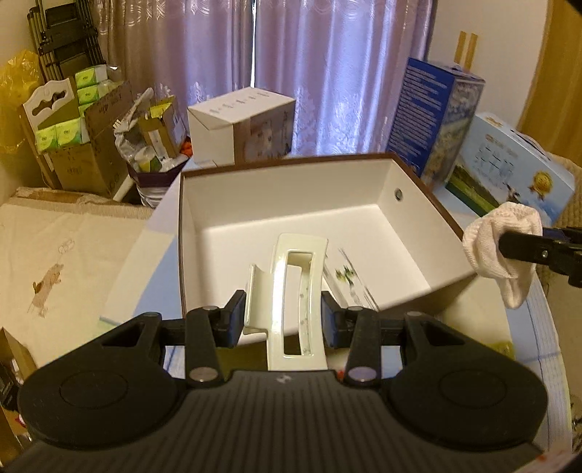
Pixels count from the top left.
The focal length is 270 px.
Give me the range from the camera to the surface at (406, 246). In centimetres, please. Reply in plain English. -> The surface at (406, 246) lies at roughly 43.3 cm from the camera.
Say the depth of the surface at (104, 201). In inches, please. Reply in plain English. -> Looking through the camera, the surface at (104, 201) is about 35.6 in away.
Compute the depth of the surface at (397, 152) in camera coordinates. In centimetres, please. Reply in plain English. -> The distance between the lens and the surface at (397, 152) is 46.6 cm.
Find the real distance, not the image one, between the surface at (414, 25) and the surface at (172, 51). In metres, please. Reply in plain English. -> Between the surface at (414, 25) and the surface at (172, 51), the distance is 1.282 m.
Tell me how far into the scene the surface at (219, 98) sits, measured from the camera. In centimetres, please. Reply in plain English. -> In camera coordinates, the surface at (219, 98) has a depth of 50.4 cm.
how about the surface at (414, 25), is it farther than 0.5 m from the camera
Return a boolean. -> true
